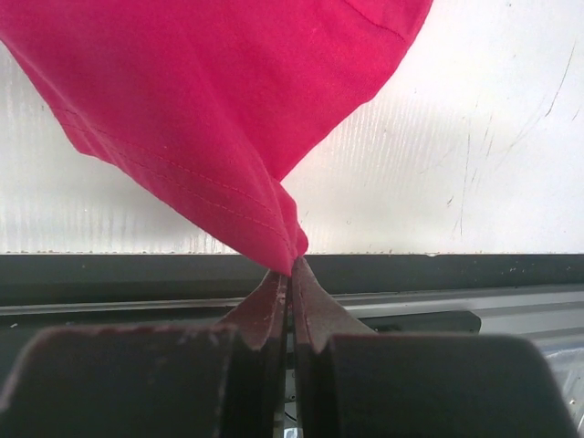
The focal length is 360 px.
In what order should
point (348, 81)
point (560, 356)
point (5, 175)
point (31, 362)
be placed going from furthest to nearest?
point (560, 356) → point (348, 81) → point (5, 175) → point (31, 362)

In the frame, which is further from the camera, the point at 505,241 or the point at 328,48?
the point at 505,241

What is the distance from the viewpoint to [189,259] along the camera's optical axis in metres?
0.203

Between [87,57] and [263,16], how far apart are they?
8.6cm

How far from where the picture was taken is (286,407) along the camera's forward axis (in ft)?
0.329

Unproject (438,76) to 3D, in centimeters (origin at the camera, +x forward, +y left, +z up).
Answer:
(21.7, -9.0, 9.1)

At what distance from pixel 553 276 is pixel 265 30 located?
337mm

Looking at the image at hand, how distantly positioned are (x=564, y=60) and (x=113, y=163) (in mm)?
295

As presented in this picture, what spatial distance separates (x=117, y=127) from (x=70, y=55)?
0.089ft

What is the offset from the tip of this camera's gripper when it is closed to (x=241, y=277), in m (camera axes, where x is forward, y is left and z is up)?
(0.070, 0.030, -0.016)

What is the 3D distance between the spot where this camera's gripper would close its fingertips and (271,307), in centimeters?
5.8

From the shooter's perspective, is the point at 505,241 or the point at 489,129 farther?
the point at 505,241

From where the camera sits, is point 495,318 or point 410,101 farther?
point 495,318

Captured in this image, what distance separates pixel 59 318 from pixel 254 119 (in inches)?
5.82

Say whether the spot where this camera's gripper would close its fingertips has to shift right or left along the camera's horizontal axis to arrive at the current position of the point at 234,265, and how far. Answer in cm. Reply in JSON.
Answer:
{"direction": "left", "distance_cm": 3.4}

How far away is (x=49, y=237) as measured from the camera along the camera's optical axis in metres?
0.175

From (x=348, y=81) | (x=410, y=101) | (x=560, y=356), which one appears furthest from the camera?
(x=560, y=356)

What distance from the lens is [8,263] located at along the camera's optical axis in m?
0.174

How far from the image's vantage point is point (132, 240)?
0.189 m

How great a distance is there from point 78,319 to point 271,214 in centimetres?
13.4

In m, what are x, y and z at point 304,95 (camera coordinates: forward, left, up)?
(0.190, -0.006, 0.069)

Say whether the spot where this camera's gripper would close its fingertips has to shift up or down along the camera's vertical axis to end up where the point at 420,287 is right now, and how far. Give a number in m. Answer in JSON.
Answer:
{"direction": "down", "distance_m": 0.033}

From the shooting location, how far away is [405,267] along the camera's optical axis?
0.261 metres

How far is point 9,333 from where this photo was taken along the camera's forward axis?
0.180 m

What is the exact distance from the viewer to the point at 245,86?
0.587 feet

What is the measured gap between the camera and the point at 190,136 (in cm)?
13.0

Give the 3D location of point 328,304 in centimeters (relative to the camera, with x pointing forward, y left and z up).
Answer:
(9.4, -0.9, -2.1)
